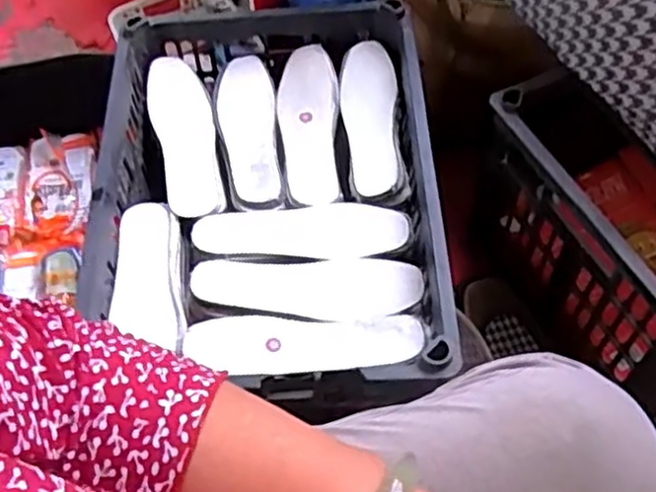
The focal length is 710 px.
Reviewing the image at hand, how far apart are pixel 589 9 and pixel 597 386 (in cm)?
43.0

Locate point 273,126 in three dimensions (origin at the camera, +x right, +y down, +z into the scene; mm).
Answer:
(-67, -141, 859)

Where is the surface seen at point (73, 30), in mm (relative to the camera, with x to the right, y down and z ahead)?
(-476, -399, 1329)

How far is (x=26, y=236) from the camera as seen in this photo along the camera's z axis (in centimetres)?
97.8

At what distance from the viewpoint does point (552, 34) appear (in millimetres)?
786

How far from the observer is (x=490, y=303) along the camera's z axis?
2.967 ft

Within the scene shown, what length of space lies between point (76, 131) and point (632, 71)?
2.542ft

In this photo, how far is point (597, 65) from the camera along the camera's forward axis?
2.424ft

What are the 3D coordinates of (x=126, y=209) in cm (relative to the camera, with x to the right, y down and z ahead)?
(-22.3, -3.9, 77.9)

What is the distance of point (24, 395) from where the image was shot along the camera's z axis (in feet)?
0.903

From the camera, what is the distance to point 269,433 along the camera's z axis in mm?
309

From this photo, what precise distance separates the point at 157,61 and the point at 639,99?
1.793 feet

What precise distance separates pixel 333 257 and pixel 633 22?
348 mm

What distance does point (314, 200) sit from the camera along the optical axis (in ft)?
2.580

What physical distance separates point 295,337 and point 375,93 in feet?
1.045

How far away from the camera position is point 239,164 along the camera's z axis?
821 mm

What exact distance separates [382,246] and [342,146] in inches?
6.48

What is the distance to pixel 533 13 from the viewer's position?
2.621 feet
